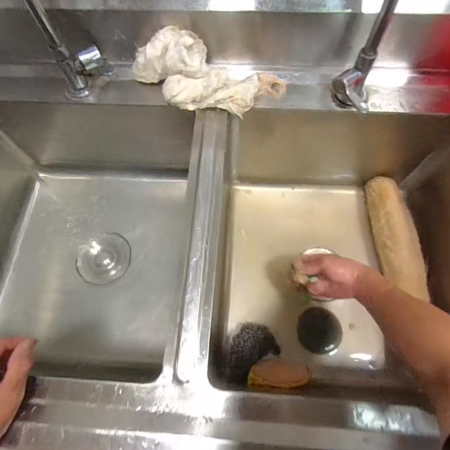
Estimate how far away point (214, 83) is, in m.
0.426
